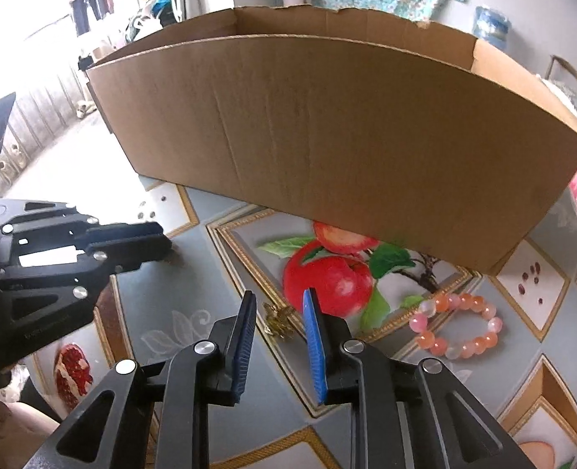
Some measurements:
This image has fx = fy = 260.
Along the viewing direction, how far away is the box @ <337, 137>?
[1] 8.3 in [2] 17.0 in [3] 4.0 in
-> [3] 4.0 in
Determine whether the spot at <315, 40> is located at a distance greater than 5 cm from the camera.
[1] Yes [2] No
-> [1] Yes
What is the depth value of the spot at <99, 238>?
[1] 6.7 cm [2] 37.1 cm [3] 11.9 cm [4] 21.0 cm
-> [3] 11.9 cm
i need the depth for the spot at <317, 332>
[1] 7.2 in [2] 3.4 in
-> [2] 3.4 in
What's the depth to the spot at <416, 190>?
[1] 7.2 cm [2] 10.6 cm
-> [2] 10.6 cm
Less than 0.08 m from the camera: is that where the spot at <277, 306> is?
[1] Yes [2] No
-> [2] No
